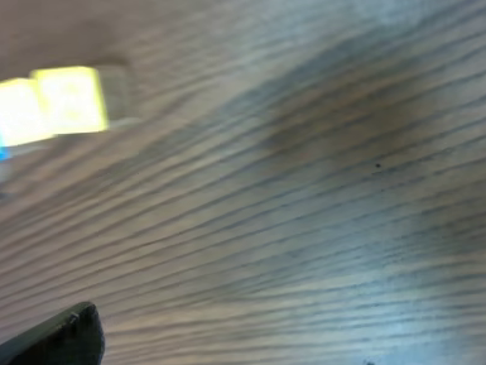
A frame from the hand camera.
Input: State whether the pale yellow block seen at (10, 97) appears left or right of the gripper.
Output: Left
Input: Along the approach direction, how far must the gripper still advance to reach the pale yellow block seen at (10, 97)?
Output: Roughly 11.9 centimetres
Input: Where does the pale yellow block seen at (10, 97) lie vertically with respect to the gripper's line of approach, according to the wrist camera?
Output: Up: 2.5 centimetres
